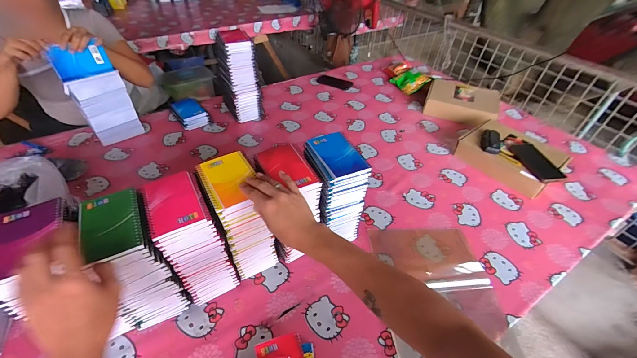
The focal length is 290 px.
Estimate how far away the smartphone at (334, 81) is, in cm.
136.3
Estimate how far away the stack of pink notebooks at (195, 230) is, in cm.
56.6
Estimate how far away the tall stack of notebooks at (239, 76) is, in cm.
105.1
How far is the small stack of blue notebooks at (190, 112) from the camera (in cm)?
108.3
